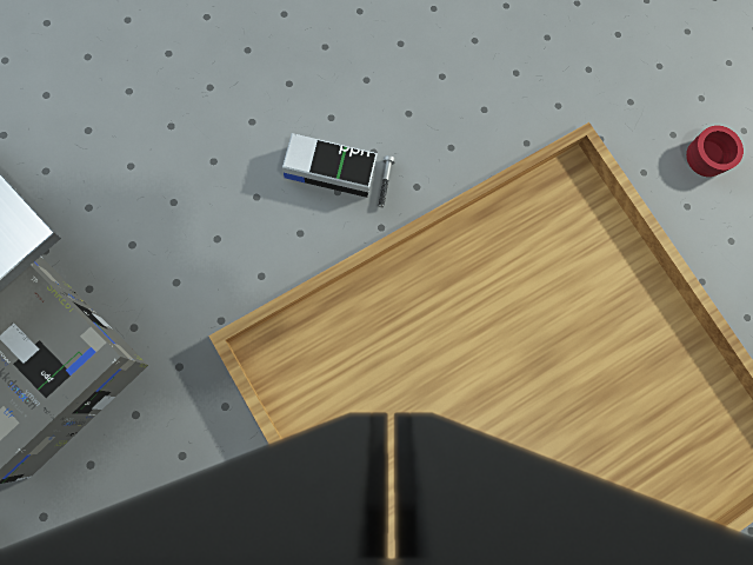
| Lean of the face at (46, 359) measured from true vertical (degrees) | 90 |
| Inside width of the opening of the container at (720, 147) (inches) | 0.9 |
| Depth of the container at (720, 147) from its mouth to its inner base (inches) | 0.5 |
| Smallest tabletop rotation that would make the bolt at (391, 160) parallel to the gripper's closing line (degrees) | 80 |
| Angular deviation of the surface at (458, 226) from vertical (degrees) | 90 |
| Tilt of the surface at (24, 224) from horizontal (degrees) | 19 |
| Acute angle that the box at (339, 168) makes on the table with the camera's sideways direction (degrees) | 12 |
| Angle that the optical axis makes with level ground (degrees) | 77 |
